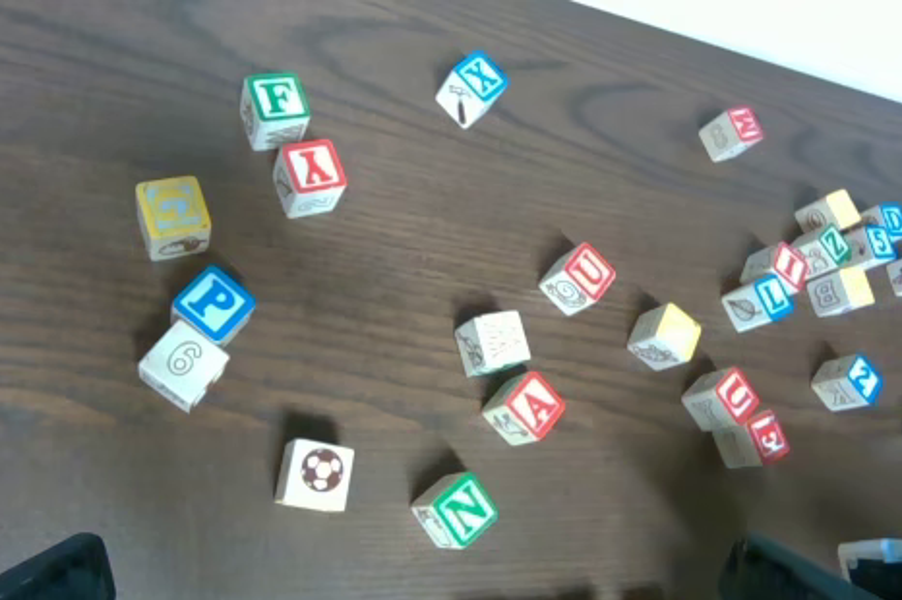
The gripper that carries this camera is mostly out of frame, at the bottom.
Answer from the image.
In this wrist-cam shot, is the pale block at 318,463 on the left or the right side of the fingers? left
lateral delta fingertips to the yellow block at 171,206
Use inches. 4.7 left
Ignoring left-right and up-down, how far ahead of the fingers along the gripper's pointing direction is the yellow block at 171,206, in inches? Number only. 9.4
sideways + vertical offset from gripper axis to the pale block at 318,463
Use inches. 1.8 left and 4.4 down
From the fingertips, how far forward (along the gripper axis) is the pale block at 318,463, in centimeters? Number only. 17.8
